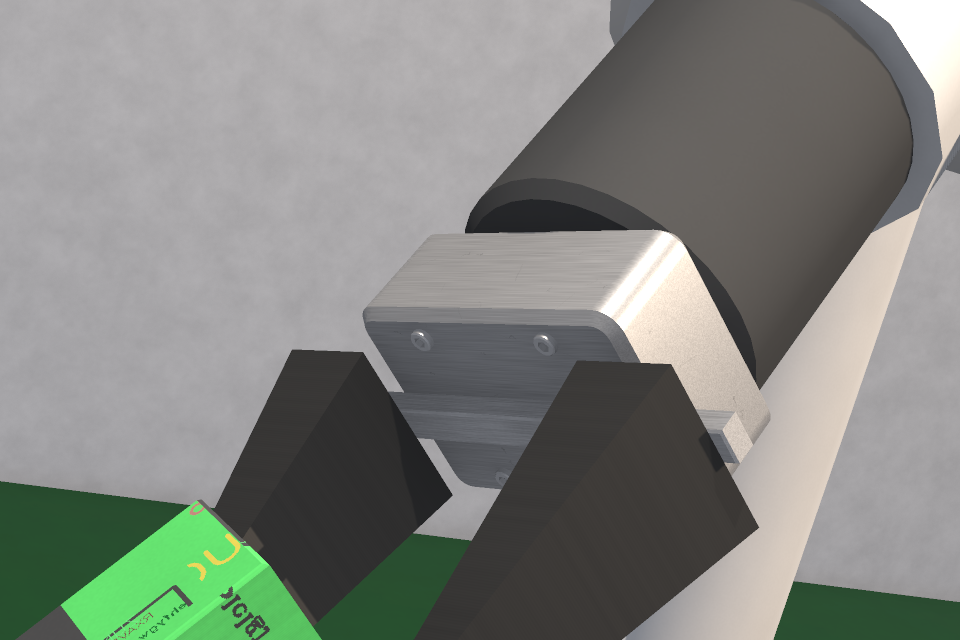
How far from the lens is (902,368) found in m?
3.906

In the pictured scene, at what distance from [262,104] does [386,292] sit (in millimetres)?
3009

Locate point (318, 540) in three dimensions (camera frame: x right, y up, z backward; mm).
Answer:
(-32, -44, -421)

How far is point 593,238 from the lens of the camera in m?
0.410

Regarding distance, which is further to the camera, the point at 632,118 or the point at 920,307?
the point at 920,307

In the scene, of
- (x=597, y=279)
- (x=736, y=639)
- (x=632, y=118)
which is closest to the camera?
(x=597, y=279)

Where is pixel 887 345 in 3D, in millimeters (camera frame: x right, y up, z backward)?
(753, -47, -3880)

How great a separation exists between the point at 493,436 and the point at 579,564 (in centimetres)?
6.1

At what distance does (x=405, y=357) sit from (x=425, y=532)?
3.348 m

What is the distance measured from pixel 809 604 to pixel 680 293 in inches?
141.93

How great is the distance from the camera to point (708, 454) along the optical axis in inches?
14.96

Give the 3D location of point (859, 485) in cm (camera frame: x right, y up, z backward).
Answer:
(71.8, -31.3, -397.2)

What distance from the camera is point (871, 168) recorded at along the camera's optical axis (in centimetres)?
44.4

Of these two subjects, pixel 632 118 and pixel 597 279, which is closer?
pixel 597 279

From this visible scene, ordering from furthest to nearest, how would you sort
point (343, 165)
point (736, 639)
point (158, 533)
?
1. point (343, 165)
2. point (736, 639)
3. point (158, 533)

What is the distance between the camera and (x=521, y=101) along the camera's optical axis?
3521 millimetres

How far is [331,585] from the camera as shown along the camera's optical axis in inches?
16.67

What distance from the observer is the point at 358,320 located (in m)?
3.581

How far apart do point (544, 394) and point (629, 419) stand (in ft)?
0.154

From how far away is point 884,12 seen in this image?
445 mm

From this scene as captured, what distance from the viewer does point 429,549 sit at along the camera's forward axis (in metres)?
3.702

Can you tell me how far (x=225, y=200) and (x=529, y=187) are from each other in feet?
10.030

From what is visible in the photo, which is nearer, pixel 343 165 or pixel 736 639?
pixel 736 639
